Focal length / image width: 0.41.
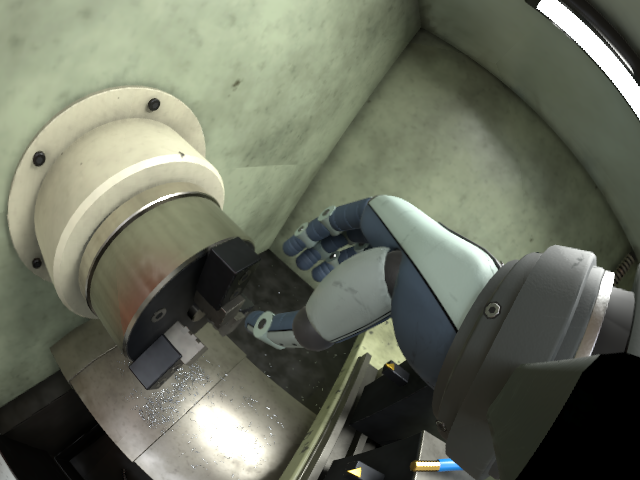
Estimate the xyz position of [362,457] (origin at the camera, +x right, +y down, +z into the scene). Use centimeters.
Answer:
(4.4, 22.7, 20.3)

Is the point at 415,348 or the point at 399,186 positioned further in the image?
the point at 399,186

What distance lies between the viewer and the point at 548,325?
0.030 m

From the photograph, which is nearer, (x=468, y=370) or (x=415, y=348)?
(x=468, y=370)

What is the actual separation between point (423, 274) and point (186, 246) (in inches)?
5.33

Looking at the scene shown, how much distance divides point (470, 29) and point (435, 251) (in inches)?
23.10

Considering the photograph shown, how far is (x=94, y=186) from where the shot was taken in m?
0.119

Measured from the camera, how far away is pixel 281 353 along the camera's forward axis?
57.2cm

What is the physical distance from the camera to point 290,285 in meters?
0.778

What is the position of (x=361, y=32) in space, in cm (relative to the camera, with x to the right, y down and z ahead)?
(7.2, -35.8, 34.6)

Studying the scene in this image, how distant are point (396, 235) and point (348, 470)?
0.204m

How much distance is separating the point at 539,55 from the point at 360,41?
0.331m

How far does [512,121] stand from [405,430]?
683mm

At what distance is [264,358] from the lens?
53.5 centimetres

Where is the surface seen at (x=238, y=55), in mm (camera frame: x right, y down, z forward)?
(-87, -197, 221)

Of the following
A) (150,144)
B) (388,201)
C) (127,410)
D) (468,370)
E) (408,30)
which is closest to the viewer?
(468,370)

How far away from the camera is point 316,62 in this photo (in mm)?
334

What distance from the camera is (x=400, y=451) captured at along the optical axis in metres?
0.171

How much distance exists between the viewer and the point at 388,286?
78 millimetres

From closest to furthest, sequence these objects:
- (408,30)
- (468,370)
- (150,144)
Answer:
(468,370)
(150,144)
(408,30)

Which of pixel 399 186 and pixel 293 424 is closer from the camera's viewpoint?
pixel 293 424

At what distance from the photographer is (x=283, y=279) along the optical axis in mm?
781

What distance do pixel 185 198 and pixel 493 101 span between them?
68.3 cm
